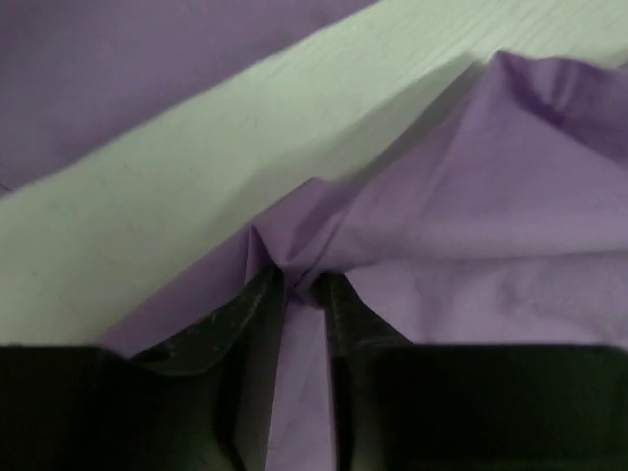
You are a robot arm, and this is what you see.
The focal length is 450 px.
camera to the cloth at (509, 200) distance pls
Report lengths in millimetres. Digits only.

150

How far back from the lens is the spot at (180, 24) in millimetres? Digits only.

140

Please give distance of the spot at (109, 183) from the cloth at (509, 200). Report lengths in millimetres. Digits only.

134

